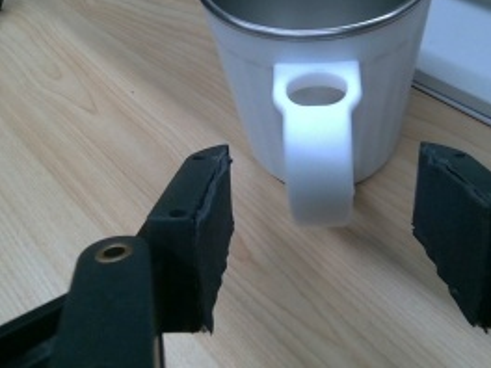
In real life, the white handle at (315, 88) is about 0.05 m long.
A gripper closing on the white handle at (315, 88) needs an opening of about 0.02 m.
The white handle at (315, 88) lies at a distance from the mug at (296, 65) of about 0.01 m.
